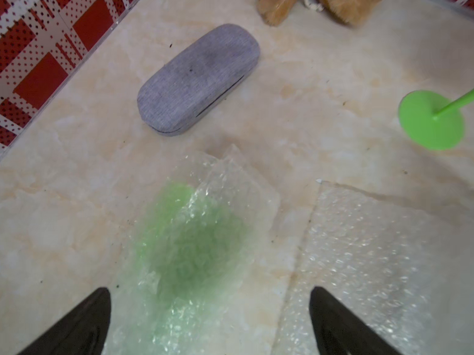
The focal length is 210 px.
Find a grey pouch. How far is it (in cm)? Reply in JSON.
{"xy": [193, 82], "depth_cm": 21.9}
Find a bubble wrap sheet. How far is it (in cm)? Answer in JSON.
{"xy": [408, 267], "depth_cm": 21.0}
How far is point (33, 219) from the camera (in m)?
0.221
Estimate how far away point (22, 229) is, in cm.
21.8
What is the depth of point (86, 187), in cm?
23.0
